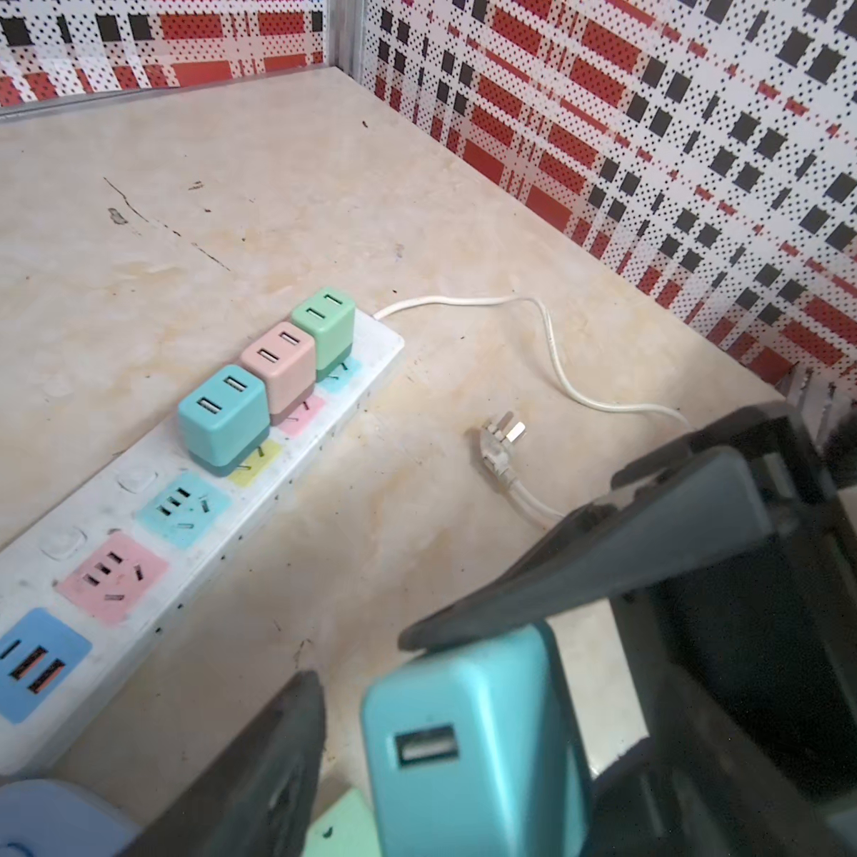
**Question:** Need to align with the green adapter at column 323, row 318: what's my horizontal and vertical correction? Report lengths in metres.
**Answer:** left: 0.101 meters; up: 0.006 meters

**Question:** Along the approach axis only, how far from the fingertips to the green adapter at column 323, row 318? Report lengths in metres.
**Answer:** 0.241 meters

**Question:** Where does the power strip sit, left or right, with respect to the gripper?
**Answer:** left

**Question:** Euclidean distance, fingertips → the plug? Report lengths in metres.
**Answer:** 0.019 meters

**Question:** To grab the pink adapter at column 276, row 364, do I steer left or right?
**Answer:** left

**Question:** Robot self-check: advance 0.1 meters in gripper direction; still short of the pink adapter at column 276, row 364?
**Answer:** yes

**Question:** How far away from the fingertips is the teal adapter at column 223, row 414? Report lengths in metres.
**Answer:** 0.215 meters

